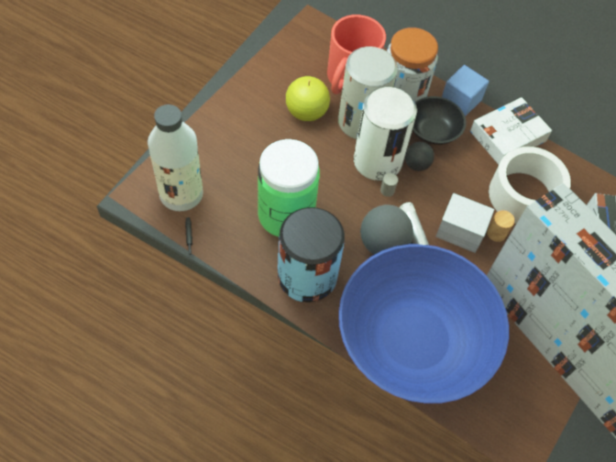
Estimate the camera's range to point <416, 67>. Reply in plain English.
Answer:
From the look of it, point <416, 67> is 99.9 centimeters from the camera.
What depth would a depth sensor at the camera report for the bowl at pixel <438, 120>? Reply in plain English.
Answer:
The distance between the lens and the bowl at pixel <438, 120> is 106.8 centimeters.
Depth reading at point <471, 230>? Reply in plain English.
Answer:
Relative to the camera, point <471, 230> sits at a depth of 93.3 centimeters.
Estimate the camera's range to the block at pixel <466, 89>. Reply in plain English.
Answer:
In this image, the depth of the block at pixel <466, 89> is roughly 104.7 centimeters.
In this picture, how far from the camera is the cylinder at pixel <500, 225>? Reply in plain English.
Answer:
Seen from the camera, the cylinder at pixel <500, 225> lies at a depth of 94.7 centimeters.
